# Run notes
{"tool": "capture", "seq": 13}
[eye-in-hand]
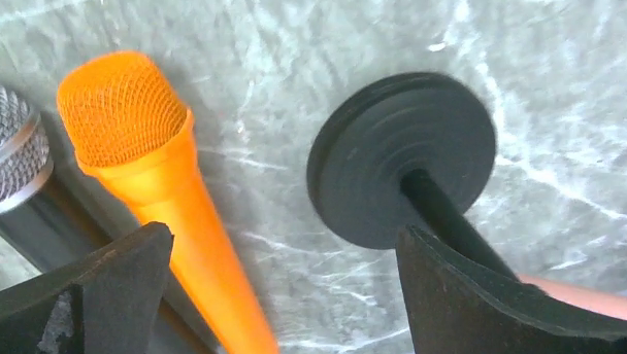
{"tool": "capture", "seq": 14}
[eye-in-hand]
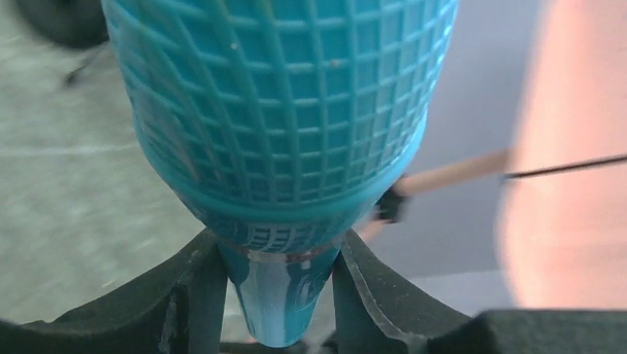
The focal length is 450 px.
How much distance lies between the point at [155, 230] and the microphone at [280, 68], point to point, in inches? 20.7 in
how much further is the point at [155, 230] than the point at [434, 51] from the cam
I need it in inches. 18.7 in
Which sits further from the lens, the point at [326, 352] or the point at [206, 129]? the point at [326, 352]
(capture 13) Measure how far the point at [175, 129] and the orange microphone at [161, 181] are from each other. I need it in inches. 0.9 in
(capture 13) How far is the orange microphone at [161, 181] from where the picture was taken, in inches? 7.1 in
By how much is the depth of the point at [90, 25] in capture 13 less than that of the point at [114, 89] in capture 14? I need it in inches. 14.4 in
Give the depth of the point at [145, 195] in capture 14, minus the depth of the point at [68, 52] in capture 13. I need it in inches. 14.1 in
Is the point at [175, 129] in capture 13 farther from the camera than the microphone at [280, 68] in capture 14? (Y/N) Y
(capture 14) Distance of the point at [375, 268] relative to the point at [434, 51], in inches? 2.2 in
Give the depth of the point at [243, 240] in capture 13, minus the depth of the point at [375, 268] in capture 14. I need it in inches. 6.3 in
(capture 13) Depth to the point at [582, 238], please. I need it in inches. 13.7 in
